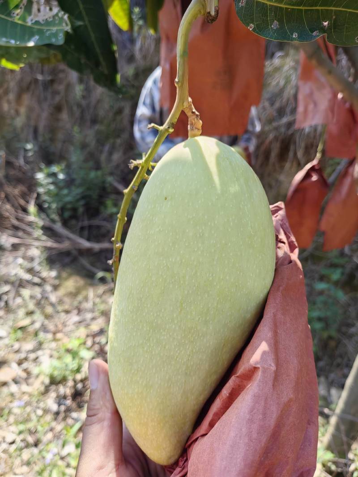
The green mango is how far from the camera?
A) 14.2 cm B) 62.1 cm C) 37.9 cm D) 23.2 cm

D)

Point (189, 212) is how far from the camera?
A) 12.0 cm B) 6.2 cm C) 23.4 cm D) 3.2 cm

C)

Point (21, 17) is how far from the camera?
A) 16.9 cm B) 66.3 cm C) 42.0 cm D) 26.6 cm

D)

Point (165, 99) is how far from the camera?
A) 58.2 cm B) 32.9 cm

B)

